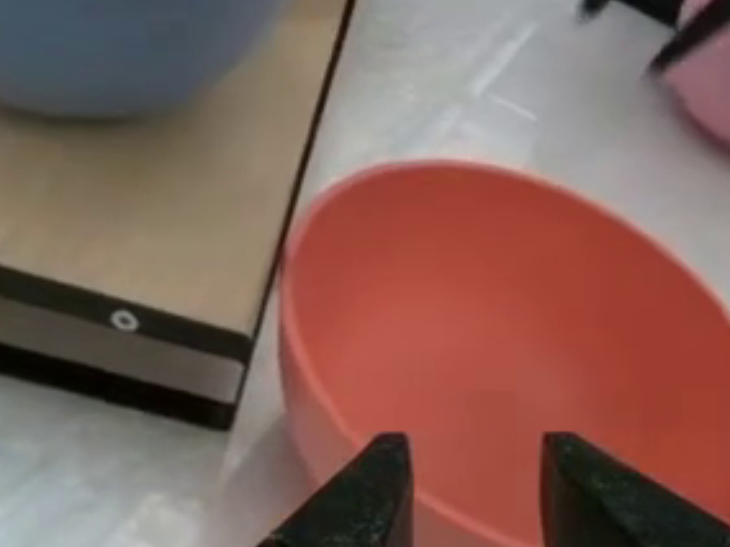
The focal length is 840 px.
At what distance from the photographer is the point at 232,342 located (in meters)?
0.24

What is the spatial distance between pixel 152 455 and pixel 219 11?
13.5 centimetres

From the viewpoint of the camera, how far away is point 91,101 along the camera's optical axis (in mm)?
256

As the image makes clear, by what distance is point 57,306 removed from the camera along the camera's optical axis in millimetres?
245

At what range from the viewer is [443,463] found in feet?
0.89

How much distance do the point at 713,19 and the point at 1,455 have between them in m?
0.25

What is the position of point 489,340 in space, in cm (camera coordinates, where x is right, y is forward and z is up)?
(4.6, 30.3, -2.5)

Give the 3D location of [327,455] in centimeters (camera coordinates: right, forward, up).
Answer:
(-0.9, 20.6, -4.6)

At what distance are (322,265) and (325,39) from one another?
163 millimetres

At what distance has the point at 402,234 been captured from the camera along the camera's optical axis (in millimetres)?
287

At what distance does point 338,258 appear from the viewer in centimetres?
27.0

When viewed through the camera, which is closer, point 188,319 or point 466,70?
point 188,319

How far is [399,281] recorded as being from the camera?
0.29 meters

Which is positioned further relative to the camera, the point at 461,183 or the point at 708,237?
the point at 708,237

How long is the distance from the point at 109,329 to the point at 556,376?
154mm

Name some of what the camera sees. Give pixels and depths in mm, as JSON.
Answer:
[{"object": "red bowl", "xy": [535, 371], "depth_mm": 299}, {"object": "blue bowl", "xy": [34, 34], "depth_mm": 232}]

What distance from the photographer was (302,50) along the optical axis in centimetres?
37.7

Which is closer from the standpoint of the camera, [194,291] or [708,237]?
[194,291]
